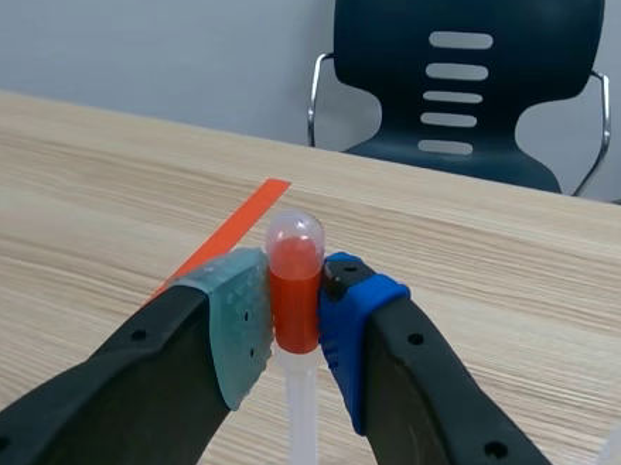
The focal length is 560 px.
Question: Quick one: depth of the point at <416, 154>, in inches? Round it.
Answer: around 43 inches

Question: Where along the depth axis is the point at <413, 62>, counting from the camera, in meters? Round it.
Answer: around 1.00 meters

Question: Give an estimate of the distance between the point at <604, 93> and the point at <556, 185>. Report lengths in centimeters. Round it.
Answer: around 18 centimeters

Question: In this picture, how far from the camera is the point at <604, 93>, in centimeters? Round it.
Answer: around 92 centimeters

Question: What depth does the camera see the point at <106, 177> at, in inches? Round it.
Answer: around 18 inches

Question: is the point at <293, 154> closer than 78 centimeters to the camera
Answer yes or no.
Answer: yes

